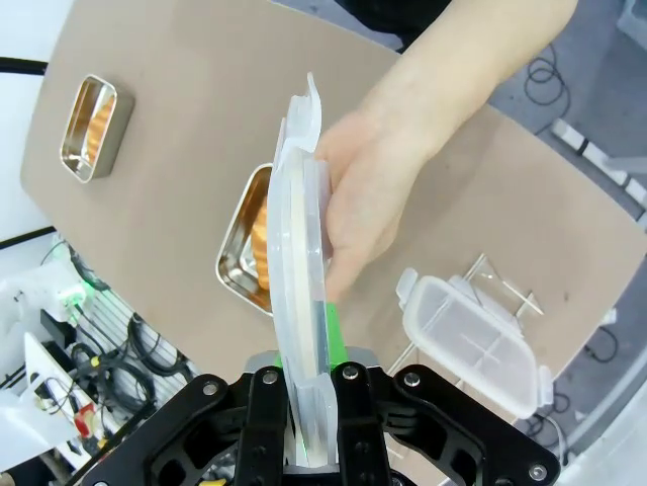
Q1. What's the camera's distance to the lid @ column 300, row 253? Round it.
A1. Around 11cm.

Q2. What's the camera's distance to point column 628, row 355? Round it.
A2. Around 117cm.

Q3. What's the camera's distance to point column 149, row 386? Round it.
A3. Around 154cm.

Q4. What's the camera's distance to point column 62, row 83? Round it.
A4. Around 70cm.

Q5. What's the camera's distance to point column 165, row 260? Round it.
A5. Around 61cm.

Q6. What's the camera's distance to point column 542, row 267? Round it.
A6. Around 42cm.

